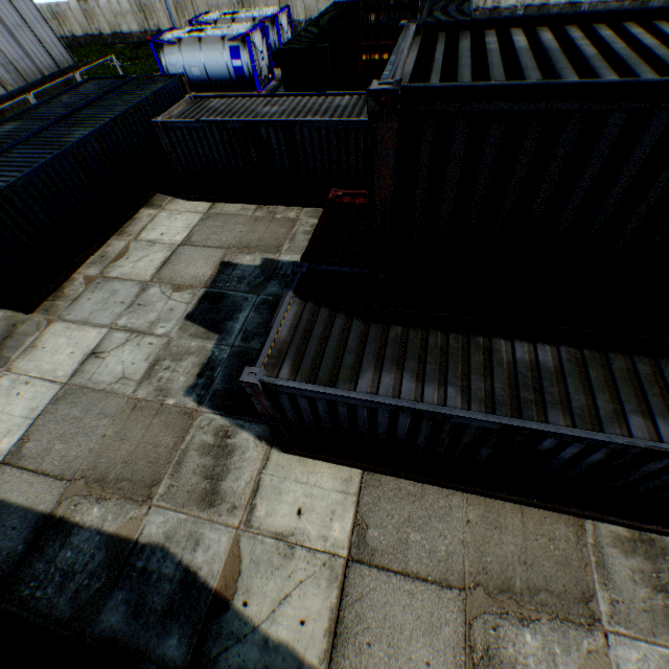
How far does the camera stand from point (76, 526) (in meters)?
6.54

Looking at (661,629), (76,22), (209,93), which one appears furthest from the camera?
(76,22)

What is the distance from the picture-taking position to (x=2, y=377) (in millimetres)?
9008

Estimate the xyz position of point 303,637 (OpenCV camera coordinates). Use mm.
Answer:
(-484, 4753, 5254)

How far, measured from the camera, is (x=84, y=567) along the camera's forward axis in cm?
610

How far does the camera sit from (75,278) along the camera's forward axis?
11.4 metres

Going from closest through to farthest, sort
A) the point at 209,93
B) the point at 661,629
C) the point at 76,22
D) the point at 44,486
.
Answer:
the point at 661,629, the point at 44,486, the point at 209,93, the point at 76,22

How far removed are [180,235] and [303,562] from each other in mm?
11441

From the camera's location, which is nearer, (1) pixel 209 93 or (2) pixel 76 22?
(1) pixel 209 93

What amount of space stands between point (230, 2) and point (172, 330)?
3906 centimetres

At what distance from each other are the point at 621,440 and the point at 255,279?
9.40 metres

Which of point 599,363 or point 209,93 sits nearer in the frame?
point 599,363

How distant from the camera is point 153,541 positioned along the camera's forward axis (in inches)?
247

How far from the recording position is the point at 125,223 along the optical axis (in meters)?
13.4

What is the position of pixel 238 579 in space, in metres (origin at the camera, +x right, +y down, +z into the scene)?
(-1.66, 4.24, 5.79)

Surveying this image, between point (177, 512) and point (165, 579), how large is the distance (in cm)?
106

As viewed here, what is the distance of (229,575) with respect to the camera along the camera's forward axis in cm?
584

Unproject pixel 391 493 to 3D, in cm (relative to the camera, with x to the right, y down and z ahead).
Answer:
(109, 306, 643)

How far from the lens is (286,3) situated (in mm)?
31047

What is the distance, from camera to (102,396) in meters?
8.36

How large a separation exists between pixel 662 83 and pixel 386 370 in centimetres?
371

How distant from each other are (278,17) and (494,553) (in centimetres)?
3157

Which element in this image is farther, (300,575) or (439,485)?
(439,485)
